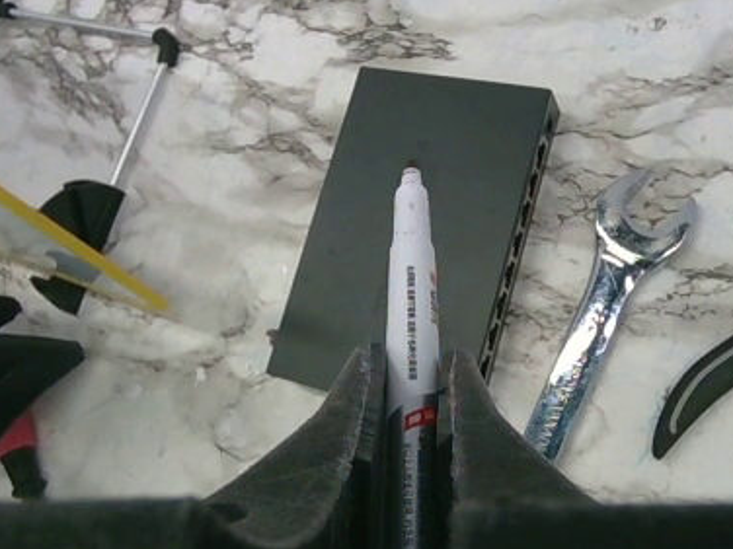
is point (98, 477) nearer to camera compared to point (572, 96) nope
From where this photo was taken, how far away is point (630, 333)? 32.4 cm
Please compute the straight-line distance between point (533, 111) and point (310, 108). 13.3 cm
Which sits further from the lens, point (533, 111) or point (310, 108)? point (310, 108)
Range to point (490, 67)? 38.3 cm
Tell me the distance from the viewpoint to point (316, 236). 37.0 cm
